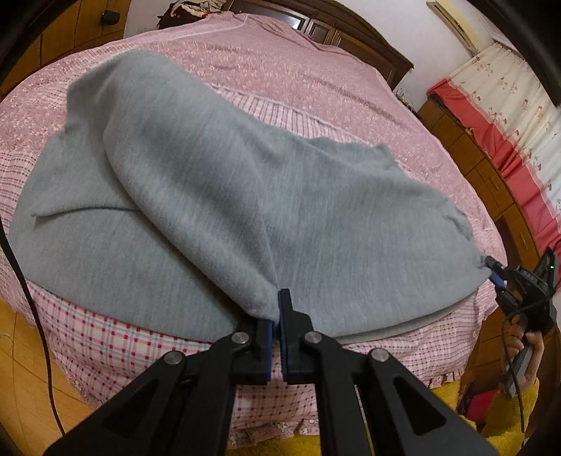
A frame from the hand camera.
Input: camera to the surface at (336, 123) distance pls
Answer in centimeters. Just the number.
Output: 25.9
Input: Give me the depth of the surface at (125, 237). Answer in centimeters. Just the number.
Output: 10.2
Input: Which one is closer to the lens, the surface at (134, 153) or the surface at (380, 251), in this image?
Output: surface at (134, 153)
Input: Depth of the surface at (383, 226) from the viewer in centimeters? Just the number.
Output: 17.1
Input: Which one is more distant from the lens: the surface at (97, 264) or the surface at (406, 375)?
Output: surface at (97, 264)
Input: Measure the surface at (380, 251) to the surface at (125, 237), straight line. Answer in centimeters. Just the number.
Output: 18.3
